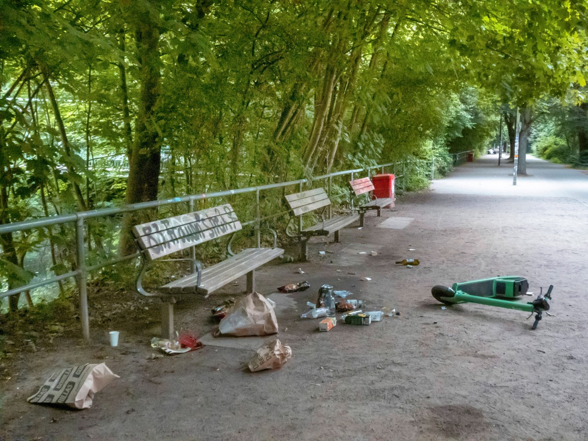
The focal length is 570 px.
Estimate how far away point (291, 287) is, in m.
6.770
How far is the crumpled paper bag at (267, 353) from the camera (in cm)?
437.9
